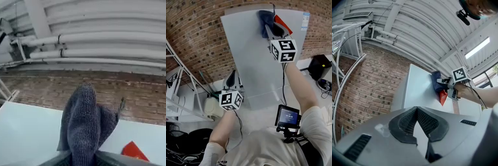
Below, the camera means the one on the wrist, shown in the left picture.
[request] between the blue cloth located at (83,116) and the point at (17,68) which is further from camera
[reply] point at (17,68)
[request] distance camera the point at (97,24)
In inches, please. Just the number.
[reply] 52.4
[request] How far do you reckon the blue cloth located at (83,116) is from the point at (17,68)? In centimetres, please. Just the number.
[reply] 201.9
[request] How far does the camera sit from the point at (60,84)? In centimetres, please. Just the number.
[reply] 125.1
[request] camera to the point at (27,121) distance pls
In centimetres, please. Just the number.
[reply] 17.1
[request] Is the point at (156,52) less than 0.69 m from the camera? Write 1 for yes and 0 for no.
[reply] 0
